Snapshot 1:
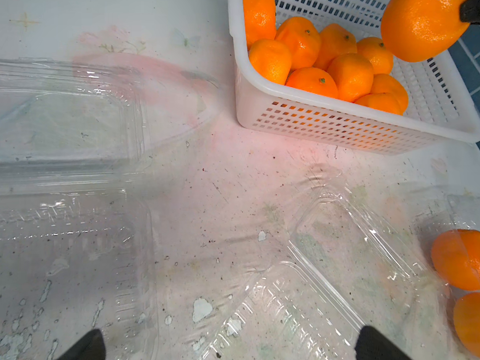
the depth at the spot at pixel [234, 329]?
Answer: 9.8 inches
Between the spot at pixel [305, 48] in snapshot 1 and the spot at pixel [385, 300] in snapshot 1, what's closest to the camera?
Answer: The spot at pixel [385, 300] in snapshot 1
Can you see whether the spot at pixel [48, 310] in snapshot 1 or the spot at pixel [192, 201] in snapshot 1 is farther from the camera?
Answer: The spot at pixel [192, 201] in snapshot 1
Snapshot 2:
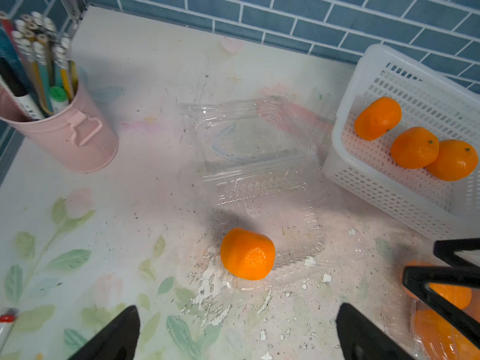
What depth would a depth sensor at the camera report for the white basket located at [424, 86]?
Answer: 15.2 inches
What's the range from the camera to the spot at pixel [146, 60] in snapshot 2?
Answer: 16.8 inches
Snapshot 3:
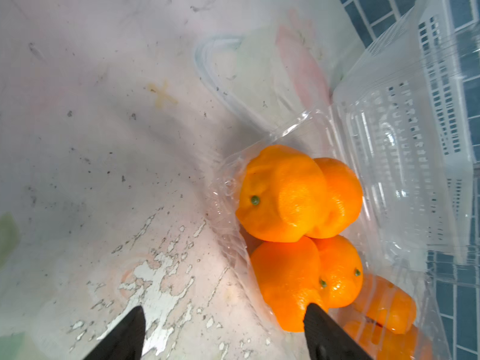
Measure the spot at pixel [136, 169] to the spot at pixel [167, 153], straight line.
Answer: 1.0 inches
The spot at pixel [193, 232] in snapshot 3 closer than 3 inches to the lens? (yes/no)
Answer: No
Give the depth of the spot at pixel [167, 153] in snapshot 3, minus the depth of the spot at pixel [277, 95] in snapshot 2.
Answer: -11.4 inches
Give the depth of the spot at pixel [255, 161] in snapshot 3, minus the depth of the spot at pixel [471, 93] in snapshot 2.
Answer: -8.8 inches
